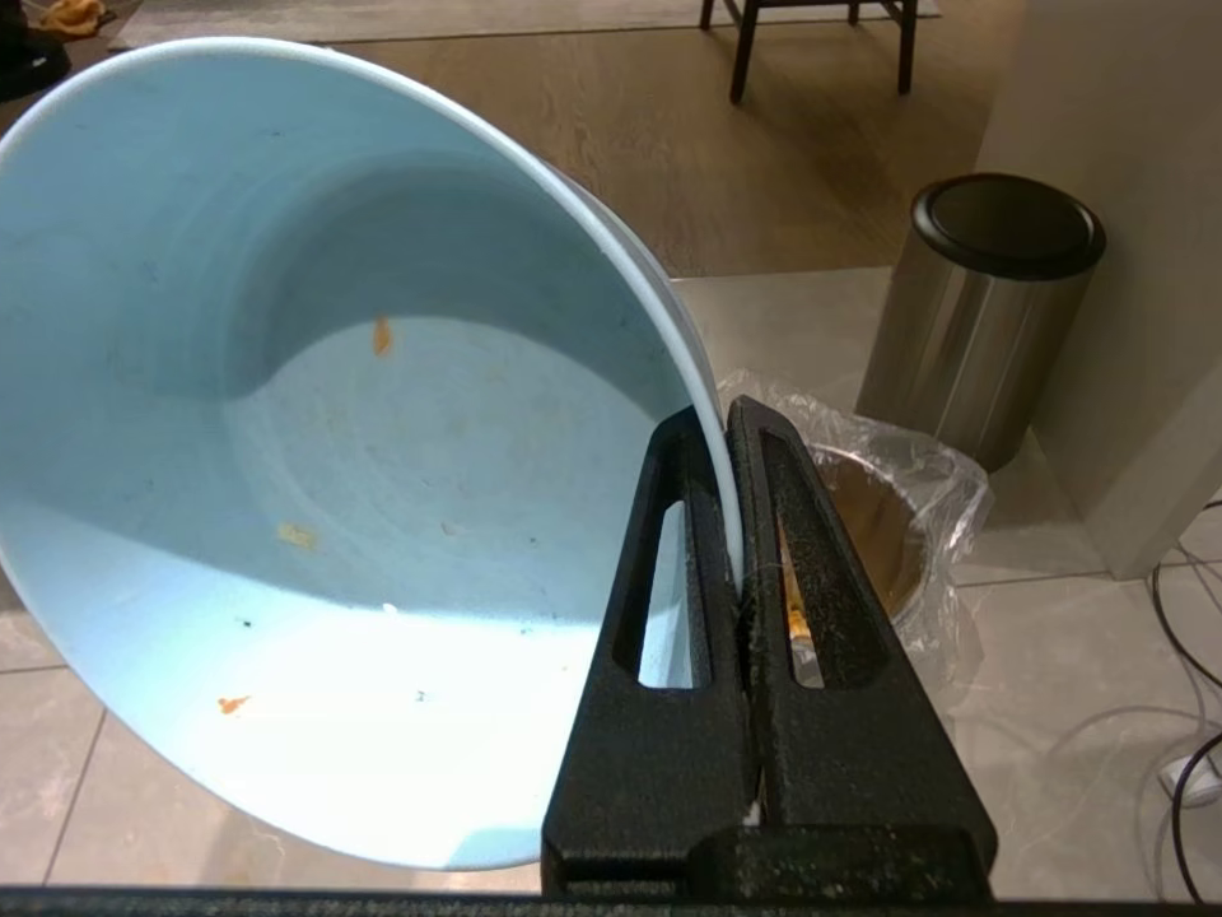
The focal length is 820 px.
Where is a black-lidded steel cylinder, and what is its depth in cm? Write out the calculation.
Location: (1006, 240)
Edge pixels: (893, 274), (1059, 345)
Span in the image = sqrt((1059 - 893)^2 + (345 - 274)^2) = 181 px
True span: about 19.6 cm
Distance = focal length * true span / span in the image = 820 * 19.6 / 181 = 88.8 cm
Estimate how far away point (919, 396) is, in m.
0.973
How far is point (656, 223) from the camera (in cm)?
148.2
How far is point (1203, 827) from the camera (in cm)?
76.6
